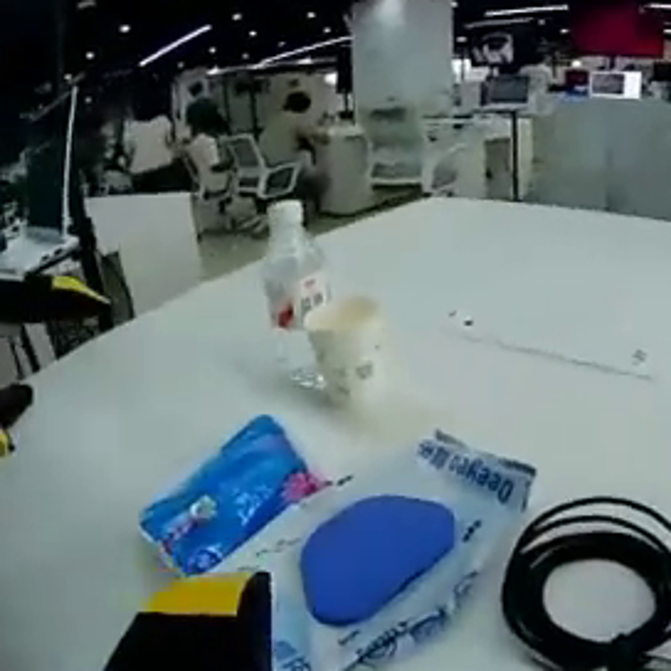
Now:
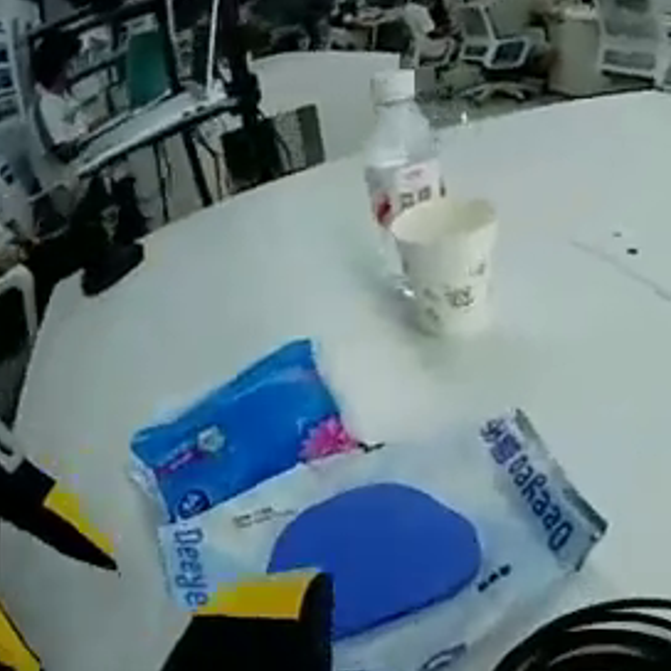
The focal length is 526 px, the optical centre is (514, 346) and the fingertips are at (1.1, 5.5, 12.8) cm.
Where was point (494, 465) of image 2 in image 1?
[436, 469]
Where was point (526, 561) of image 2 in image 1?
[488, 513]
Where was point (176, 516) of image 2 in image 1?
[192, 574]
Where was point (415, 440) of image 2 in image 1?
[371, 469]
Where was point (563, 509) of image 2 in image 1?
[502, 473]
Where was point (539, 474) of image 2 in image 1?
[474, 460]
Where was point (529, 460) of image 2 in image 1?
[461, 456]
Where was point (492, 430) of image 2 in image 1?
[425, 449]
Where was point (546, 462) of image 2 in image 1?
[473, 453]
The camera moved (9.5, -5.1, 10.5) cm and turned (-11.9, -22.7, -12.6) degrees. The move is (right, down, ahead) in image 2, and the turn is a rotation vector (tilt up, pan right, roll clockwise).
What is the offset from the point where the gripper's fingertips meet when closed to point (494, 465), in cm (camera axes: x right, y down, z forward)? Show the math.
Same point in image 1: (436, 469)
Lens distortion: small
Corrected for the turn = (436, 469) rotated by (11.9, 22.7, 12.6) degrees = (633, 361)
Disparity in x = 633 - 494 = 139 px
Pixels from centre = 633 - 514 = 119 px
Depth = (focal length · move right - pixels from centre · move ahead) / disparity = (526 · 9.5 - 119 · 10.5) / 139 = (4997 - 1249.5) / 139 = 3747.5 / 139 = 27.0 cm
Right of the camera = (x - centre x) · depth / focal length = (494 - 514) · 27.0 / 526 = -1.0 cm
Down from the camera = (y - centre y) · depth / focal length = (465 - 346) · 27.0 / 526 = 6.1 cm
Offset = (right, down, depth) - fingertips = (-1.0, 6.1, 27.0) - (1.1, 5.5, 12.8) = (-2.1, 0.6, 14.2) cm
Between the fingers? no
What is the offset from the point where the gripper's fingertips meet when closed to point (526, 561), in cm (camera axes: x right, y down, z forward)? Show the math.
Same point in image 1: (488, 513)
Lens distortion: small
Corrected for the turn = (488, 513) rotated by (11.9, 22.7, 12.6) degrees = (674, 417)
Disparity in x = 674 - 526 = 148 px
Pixels from centre = 674 - 514 = 160 px
Depth = (focal length · move right - pixels from centre · move ahead) / disparity = (526 · 9.5 - 160 · 10.5) / 148 = (4997 - 1680) / 148 = 3317 / 148 = 22.4 cm
Right of the camera ≈ 0.5 cm
Down from the camera ≈ 9.7 cm
Offset = (right, down, depth) - fingertips = (0.5, 9.7, 22.4) - (1.1, 5.5, 12.8) = (-0.6, 4.2, 9.6) cm
Between the fingers? no
